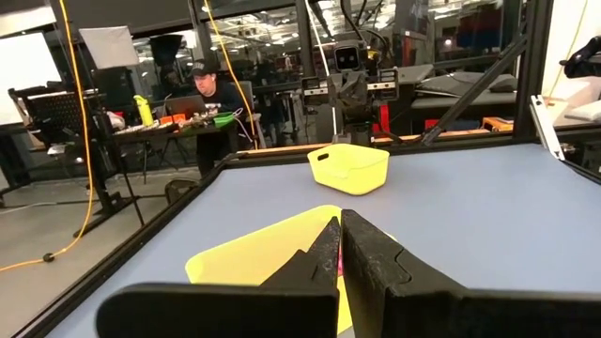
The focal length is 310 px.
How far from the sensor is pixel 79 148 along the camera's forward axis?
2.145m

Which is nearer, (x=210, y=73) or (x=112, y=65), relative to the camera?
(x=210, y=73)

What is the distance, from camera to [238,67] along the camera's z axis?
11.565 feet

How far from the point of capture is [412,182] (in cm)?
57.3

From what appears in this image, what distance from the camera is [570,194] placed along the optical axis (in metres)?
0.453

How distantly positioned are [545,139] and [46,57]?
3.649 meters

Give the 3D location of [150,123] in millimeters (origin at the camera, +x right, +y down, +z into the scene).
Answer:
(-1163, -370, 2309)

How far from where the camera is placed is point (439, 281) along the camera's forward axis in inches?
2.33

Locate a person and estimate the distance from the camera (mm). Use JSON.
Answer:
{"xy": [203, 89], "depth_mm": 2502}

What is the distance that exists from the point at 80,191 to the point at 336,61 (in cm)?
394.2

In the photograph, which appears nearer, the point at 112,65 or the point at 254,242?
the point at 254,242

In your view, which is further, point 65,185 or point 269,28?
point 65,185

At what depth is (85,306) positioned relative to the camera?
365 mm

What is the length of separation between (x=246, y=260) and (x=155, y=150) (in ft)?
11.951

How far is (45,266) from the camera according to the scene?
2084mm

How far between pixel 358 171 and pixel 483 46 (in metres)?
3.300

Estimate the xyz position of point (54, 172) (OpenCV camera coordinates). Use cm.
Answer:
(-319.1, 0.5, 386.7)

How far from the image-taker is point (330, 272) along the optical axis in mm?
63
